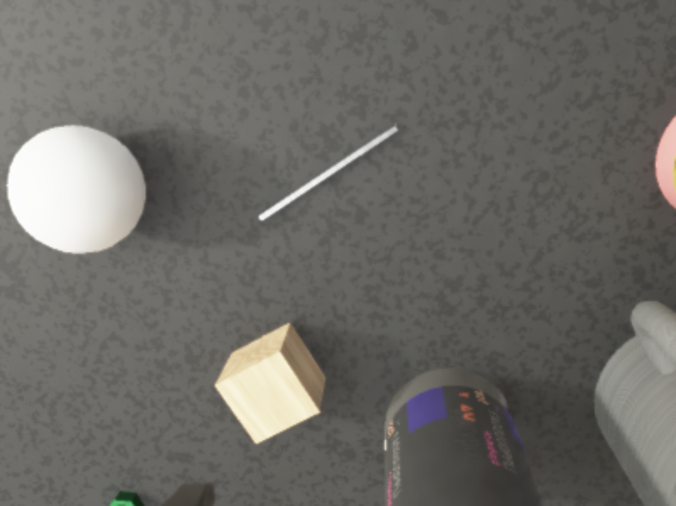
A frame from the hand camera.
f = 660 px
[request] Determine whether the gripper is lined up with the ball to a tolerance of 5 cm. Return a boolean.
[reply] false
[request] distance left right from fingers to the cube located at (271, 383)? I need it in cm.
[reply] left: 5.1 cm
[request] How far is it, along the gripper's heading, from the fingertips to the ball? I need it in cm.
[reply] about 9.6 cm
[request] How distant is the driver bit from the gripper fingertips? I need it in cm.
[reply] about 14.1 cm
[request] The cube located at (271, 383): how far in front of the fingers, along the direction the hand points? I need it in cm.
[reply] about 10.8 cm
